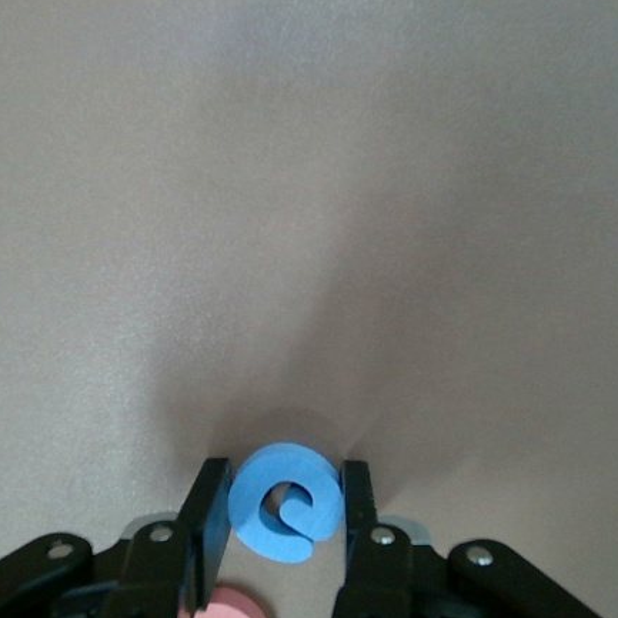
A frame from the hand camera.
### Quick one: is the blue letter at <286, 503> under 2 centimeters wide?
No

